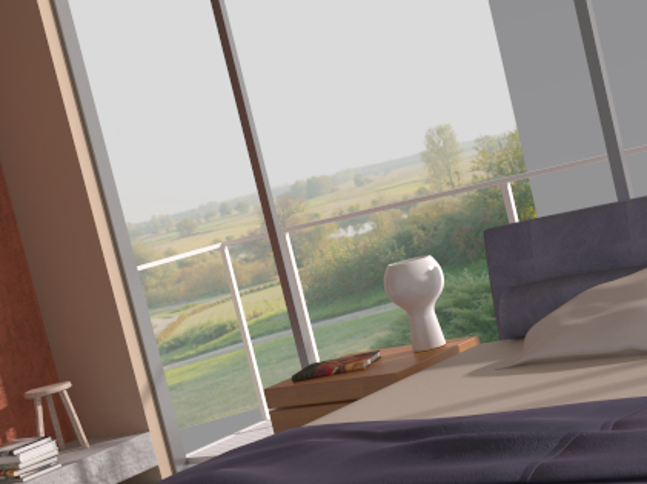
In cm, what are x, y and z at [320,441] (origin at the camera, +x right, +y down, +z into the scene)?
(-1, 53, 358)

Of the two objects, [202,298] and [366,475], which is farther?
[202,298]

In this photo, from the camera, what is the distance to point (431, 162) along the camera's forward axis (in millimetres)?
24746

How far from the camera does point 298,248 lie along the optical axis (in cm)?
2420

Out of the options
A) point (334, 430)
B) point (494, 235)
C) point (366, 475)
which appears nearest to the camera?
point (366, 475)

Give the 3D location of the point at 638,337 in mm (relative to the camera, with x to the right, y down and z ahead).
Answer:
(894, 274, 3938)

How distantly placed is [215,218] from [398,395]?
19781mm

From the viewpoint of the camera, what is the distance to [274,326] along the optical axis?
2409 cm

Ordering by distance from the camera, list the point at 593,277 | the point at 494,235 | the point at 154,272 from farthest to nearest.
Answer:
the point at 154,272 > the point at 494,235 > the point at 593,277

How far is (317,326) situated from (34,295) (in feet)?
56.8

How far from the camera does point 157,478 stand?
677cm

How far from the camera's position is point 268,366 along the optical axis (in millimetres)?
24067

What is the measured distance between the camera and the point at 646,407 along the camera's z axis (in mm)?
3147

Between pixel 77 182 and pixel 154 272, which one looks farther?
pixel 154 272

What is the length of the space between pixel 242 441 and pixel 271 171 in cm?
1730

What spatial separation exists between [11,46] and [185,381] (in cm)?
1728

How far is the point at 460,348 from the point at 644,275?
108 centimetres

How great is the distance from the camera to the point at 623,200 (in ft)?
15.5

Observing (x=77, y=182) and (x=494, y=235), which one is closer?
(x=494, y=235)

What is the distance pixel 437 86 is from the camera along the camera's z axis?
2478 cm

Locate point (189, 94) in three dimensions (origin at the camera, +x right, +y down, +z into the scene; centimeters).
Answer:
(-233, -255, 2381)

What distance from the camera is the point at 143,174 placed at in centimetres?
2363

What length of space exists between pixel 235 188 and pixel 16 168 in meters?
17.0
